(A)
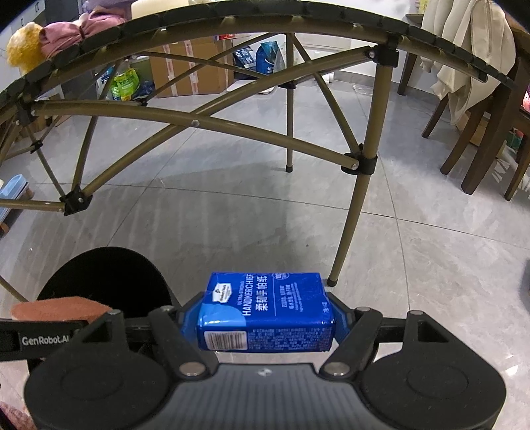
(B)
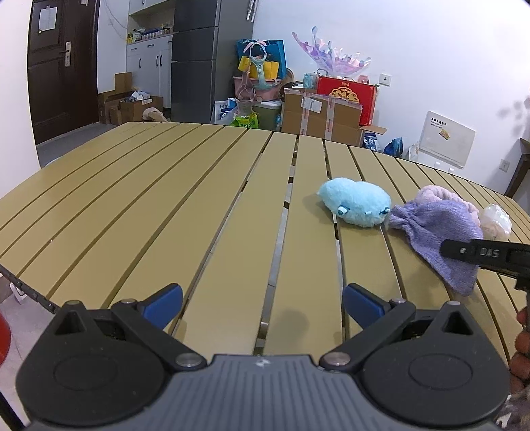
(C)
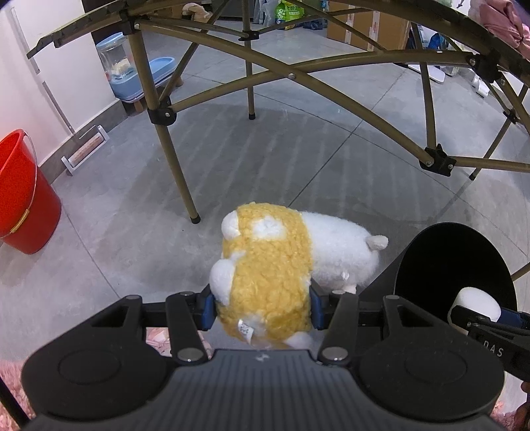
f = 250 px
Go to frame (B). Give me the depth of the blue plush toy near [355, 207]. roughly 26.5 cm
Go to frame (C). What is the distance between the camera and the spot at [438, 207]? roughly 58.9 cm
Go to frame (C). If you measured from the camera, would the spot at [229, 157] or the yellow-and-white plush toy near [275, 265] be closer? the yellow-and-white plush toy near [275, 265]
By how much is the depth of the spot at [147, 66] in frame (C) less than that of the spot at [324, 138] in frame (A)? 70.2 cm
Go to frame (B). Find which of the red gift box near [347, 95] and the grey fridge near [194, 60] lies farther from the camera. the grey fridge
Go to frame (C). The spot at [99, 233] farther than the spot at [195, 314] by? roughly 48.1 cm
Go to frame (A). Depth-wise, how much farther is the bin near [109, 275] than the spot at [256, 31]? roughly 11.8 cm
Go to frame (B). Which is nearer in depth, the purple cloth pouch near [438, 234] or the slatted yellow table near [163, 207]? the purple cloth pouch
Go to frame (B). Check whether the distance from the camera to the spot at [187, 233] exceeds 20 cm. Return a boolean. true
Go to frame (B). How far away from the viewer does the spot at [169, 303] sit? roughly 11.3 cm
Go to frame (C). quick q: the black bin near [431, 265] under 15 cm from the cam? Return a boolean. false
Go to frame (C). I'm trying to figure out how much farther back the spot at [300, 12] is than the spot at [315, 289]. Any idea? roughly 127.0 cm
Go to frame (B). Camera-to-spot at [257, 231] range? roughly 25.6 cm
